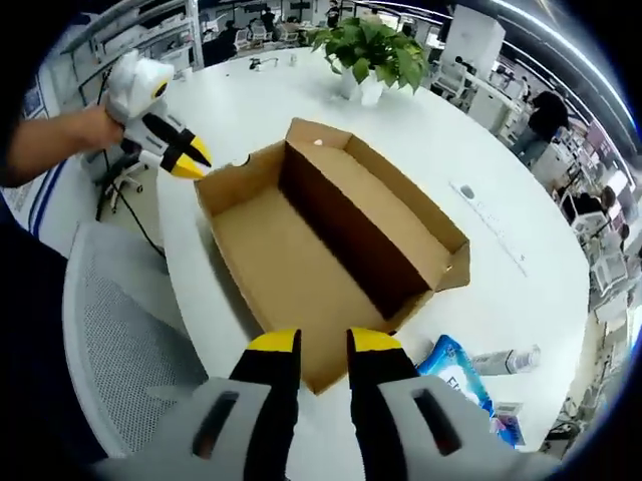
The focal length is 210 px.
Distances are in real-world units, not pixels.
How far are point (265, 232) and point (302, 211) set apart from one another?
69mm

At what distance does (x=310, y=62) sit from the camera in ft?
2.872

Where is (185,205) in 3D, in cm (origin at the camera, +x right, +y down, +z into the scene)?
(-26.3, -6.0, 34.3)

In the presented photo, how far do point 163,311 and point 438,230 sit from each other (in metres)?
0.465

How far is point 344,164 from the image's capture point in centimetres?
34.0

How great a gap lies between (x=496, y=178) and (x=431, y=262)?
1.584ft

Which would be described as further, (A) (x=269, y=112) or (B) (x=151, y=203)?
(B) (x=151, y=203)

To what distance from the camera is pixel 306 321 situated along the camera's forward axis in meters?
0.255

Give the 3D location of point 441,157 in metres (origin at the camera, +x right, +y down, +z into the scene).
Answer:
(0.315, -0.208, 0.463)

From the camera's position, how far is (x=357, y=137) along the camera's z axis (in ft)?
1.249

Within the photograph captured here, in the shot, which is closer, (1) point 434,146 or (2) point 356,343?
(2) point 356,343

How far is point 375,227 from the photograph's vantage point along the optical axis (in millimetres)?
231

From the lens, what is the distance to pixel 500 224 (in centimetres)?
36.4

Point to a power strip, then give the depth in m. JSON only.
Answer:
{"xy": [490, 220], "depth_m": 0.366}

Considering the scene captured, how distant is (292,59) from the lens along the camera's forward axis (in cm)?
80.0

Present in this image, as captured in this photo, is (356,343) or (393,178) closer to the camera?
(356,343)

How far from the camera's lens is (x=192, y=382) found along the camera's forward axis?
0.202m

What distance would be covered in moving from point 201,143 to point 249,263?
190mm
